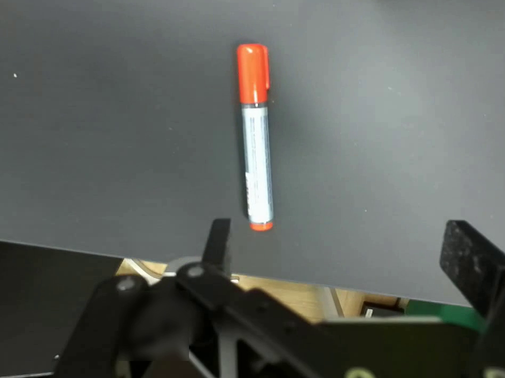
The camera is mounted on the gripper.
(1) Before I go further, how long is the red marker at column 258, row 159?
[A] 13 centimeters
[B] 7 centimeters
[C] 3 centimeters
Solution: A
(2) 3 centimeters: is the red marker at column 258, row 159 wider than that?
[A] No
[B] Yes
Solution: A
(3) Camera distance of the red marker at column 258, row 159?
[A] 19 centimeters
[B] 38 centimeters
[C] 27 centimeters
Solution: C
